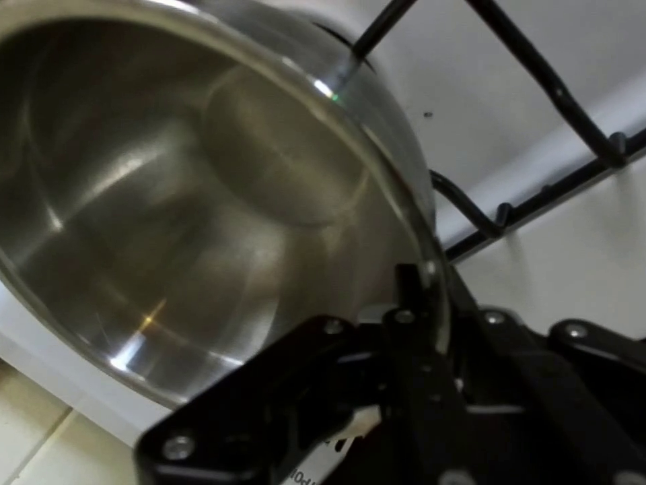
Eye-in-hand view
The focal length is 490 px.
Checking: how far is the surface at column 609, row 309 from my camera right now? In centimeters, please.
approximately 26.2 centimeters
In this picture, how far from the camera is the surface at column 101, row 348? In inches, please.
approximately 7.9 inches
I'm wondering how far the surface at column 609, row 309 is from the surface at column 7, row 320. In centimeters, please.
approximately 34.0 centimeters
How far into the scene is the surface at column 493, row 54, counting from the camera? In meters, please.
approximately 0.227 meters
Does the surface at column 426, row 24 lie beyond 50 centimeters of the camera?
no
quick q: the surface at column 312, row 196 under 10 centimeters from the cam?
no
